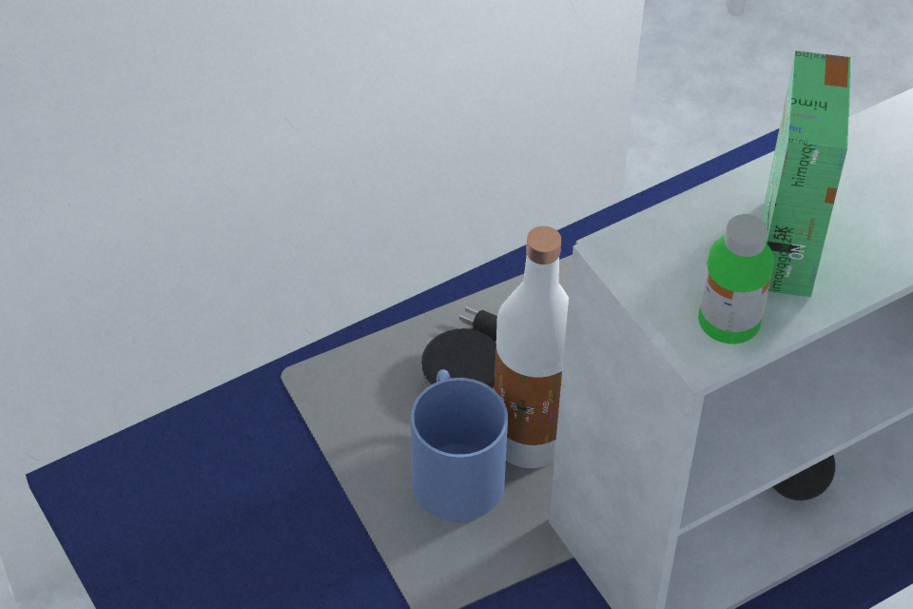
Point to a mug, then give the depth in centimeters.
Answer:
(458, 430), 186.8 centimeters

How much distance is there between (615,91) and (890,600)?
77.9cm

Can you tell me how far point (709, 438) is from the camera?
1644 millimetres

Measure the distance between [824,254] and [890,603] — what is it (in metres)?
1.180

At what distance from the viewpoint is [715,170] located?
6.982ft

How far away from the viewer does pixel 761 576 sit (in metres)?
1.788

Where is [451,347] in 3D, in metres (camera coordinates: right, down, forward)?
(-0.005, 0.044, 1.922)

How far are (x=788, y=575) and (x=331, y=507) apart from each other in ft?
1.444

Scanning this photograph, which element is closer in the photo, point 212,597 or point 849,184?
point 849,184

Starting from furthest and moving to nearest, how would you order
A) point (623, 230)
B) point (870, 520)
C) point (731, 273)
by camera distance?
point (870, 520) → point (623, 230) → point (731, 273)

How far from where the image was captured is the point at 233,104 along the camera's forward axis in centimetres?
210.5

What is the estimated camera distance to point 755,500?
1841 mm

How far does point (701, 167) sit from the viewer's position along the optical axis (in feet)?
6.990

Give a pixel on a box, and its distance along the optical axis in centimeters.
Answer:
[806,168], 137.6 centimeters

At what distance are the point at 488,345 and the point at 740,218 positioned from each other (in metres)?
0.566

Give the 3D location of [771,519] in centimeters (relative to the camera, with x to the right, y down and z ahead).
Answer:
(30.2, 20.5, 182.8)

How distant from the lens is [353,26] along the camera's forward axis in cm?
212.1

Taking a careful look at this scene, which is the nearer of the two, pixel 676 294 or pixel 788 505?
pixel 676 294

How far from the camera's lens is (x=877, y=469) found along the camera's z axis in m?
1.865
